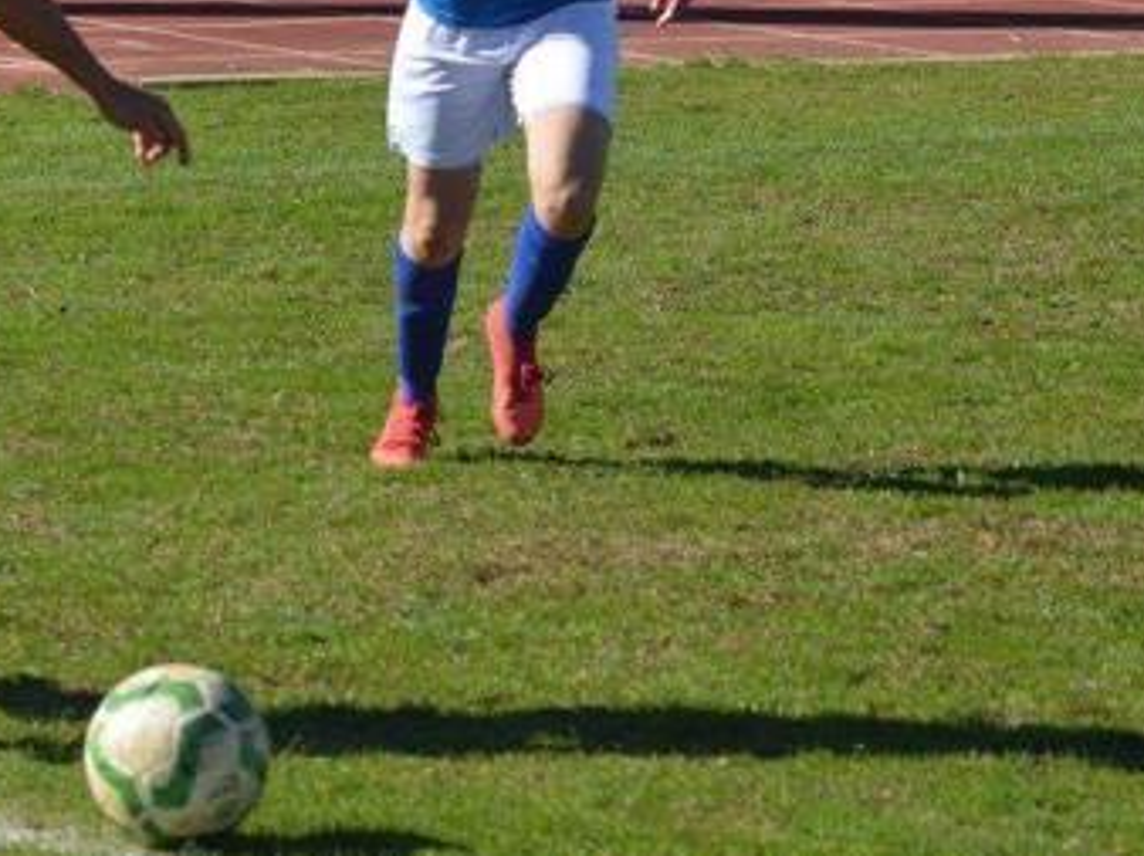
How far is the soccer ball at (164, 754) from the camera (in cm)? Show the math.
Endpoints: (80, 754), (271, 754)
Real size ≈ 28.0 cm
Apparent size = 271 - 80 = 191 px
Focal length ≈ 4330 px
Depth = focal length * real size / apparent size = 4330 * 28.0 / 191 = 634.8 cm
